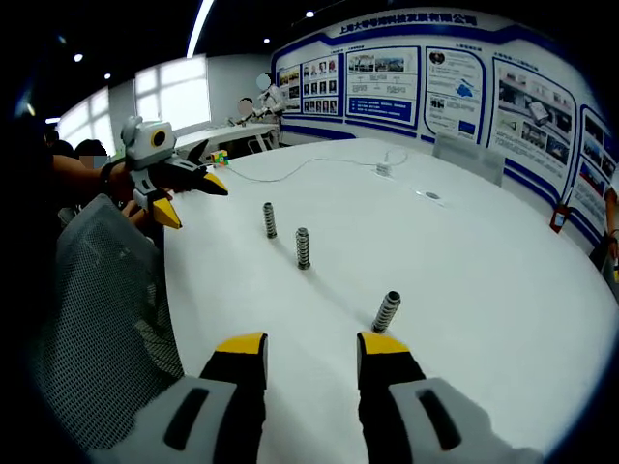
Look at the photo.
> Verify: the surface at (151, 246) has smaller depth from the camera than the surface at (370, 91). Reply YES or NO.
YES
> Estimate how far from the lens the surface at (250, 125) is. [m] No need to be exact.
approximately 2.3 m
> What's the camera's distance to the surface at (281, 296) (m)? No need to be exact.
approximately 0.2 m
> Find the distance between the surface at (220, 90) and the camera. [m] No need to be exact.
approximately 3.2 m
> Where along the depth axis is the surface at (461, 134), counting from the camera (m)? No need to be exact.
approximately 1.4 m
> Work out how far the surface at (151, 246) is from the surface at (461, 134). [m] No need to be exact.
approximately 2.4 m
